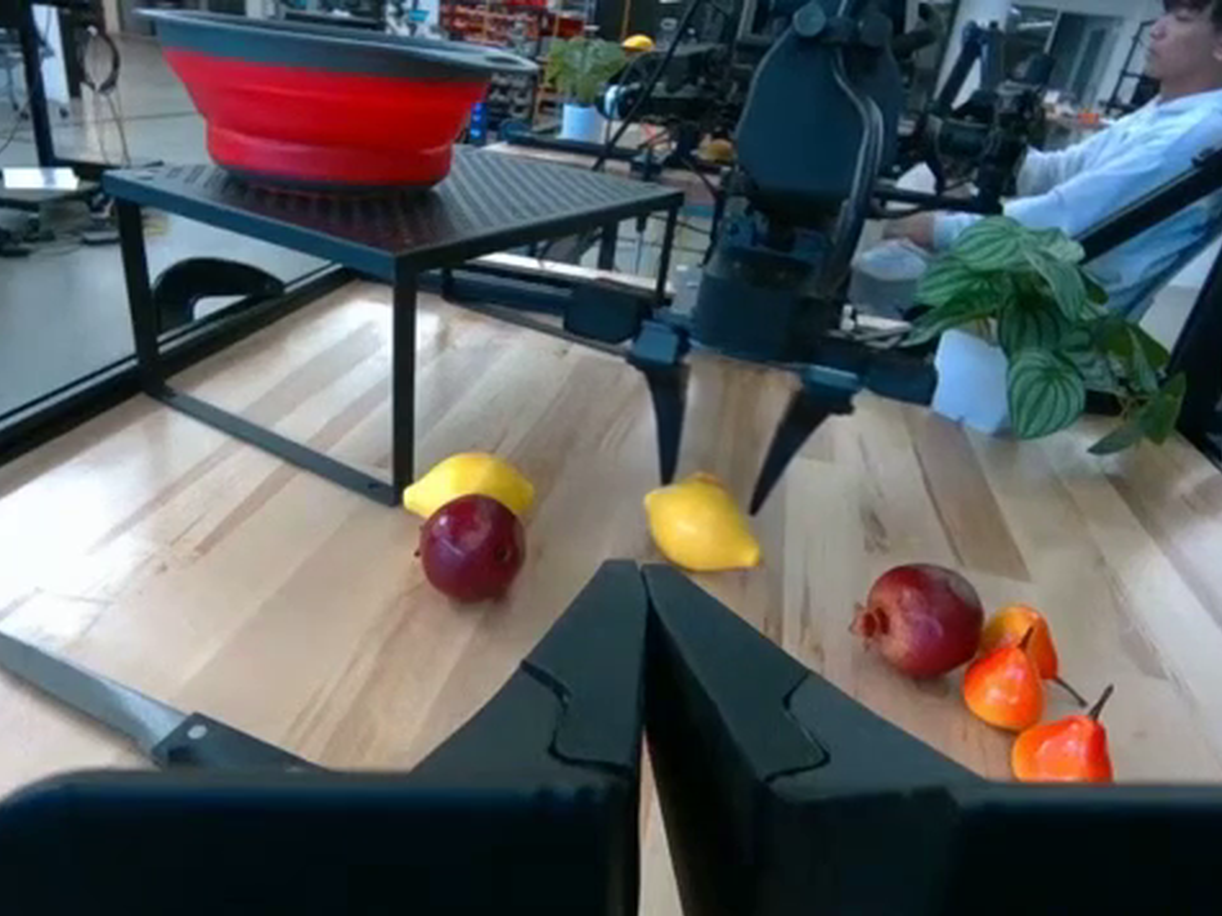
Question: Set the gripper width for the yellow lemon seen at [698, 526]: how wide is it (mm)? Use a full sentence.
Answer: Side to side, the width of the yellow lemon seen at [698, 526] is about 42 mm.

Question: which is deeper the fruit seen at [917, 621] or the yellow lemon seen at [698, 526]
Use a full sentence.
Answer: Of the fruit seen at [917, 621] and the yellow lemon seen at [698, 526], the one with the larger depth is the yellow lemon.

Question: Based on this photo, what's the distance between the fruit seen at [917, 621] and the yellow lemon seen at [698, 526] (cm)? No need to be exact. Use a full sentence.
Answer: The 3D distance between the fruit seen at [917, 621] and the yellow lemon seen at [698, 526] comes to 11 cm.

